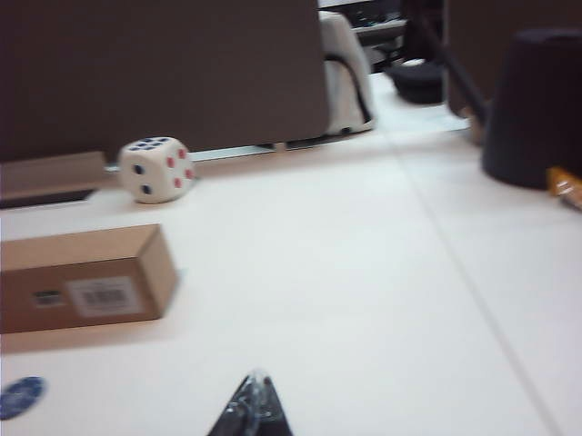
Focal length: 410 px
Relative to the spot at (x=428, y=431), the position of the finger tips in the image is higher.
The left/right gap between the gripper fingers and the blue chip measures 20.7 centimeters to the left.
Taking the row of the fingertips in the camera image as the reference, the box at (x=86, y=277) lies above it.
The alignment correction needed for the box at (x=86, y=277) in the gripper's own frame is 17.8 centimeters to the left and 15.3 centimeters down.
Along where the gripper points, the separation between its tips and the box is 21.5 centimeters.
